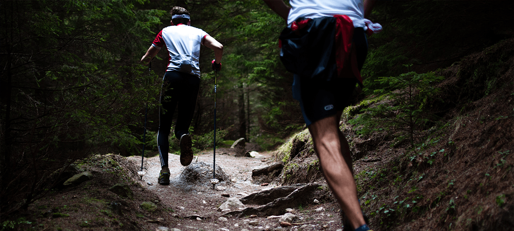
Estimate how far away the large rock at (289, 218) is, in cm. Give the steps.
Edge pixels: (281, 217), (296, 218)
Physical size ≈ 15.8 cm
Apparent size = sqrt((296 - 281)^2 + (218 - 217)^2) = 15 px
Focal length ≈ 300 px
Depth = focal length * physical size / apparent size = 300 * 15.8 / 15 = 316.0 cm
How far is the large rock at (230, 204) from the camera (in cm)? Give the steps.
Edge pixels: (218, 210), (244, 205)
Physical size ≈ 32.1 cm
Apparent size = sqrt((244 - 218)^2 + (210 - 205)^2) = 26 px
Depth = focal length * physical size / apparent size = 300 * 32.1 / 26 = 370.4 cm
